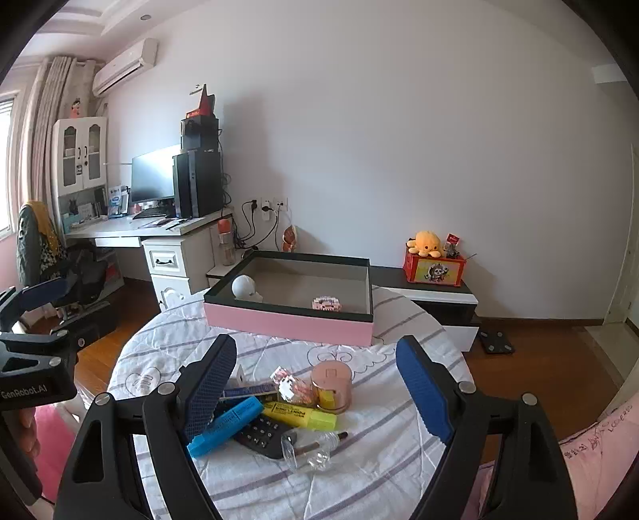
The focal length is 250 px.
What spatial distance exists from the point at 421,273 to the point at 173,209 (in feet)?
5.04

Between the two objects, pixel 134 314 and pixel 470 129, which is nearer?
pixel 470 129

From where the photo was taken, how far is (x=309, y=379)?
0.30 metres

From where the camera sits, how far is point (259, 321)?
375 mm

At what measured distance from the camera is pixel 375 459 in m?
0.19

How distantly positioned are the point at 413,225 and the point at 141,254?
7.104 ft

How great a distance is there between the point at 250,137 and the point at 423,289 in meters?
1.31

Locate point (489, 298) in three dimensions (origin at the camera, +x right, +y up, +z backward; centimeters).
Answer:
(122.2, -16.9, -140.6)

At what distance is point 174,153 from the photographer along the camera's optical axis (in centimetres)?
123.0

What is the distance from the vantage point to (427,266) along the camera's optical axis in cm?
120.4

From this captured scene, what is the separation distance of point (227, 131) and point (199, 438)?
157.7 centimetres

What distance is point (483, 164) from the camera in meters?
1.10

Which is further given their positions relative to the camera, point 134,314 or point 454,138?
point 134,314

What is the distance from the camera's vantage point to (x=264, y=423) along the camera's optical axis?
0.22 metres

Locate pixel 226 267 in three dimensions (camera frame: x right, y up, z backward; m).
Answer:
(-0.488, 0.039, -1.310)

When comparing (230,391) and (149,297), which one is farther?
(149,297)

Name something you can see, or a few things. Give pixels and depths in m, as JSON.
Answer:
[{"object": "black keypad", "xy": [262, 433], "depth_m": 0.209}, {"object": "blue highlighter", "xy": [227, 424], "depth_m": 0.204}, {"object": "rose-gold jar", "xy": [331, 386], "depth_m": 0.235}, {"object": "red toy box", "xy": [433, 272], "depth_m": 1.211}, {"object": "yellow highlighter", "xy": [303, 416], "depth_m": 0.234}]

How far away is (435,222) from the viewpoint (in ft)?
4.26
